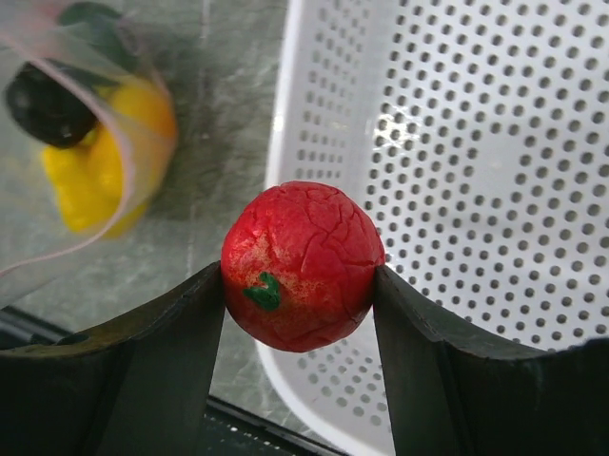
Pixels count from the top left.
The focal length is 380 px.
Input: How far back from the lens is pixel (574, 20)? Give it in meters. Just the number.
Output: 0.218
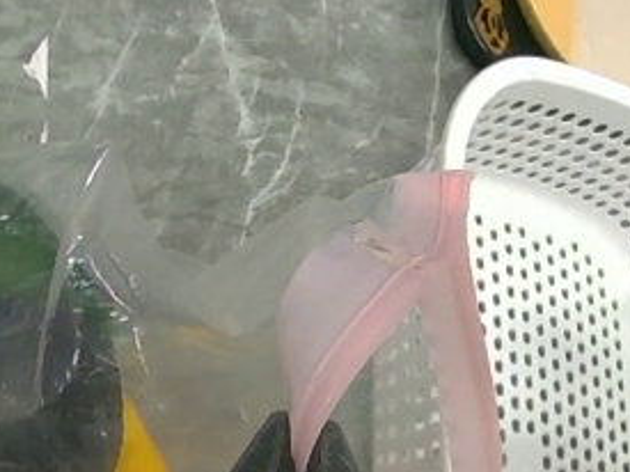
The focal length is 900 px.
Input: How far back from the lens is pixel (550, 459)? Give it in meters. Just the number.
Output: 0.456
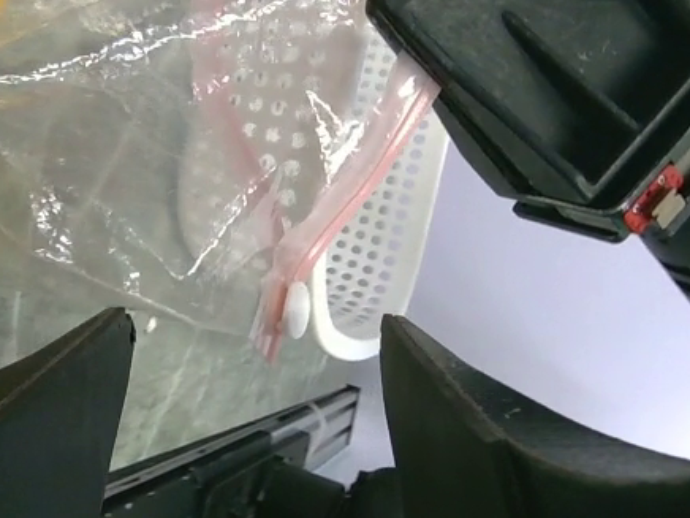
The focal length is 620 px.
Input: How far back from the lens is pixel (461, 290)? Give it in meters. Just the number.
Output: 0.730
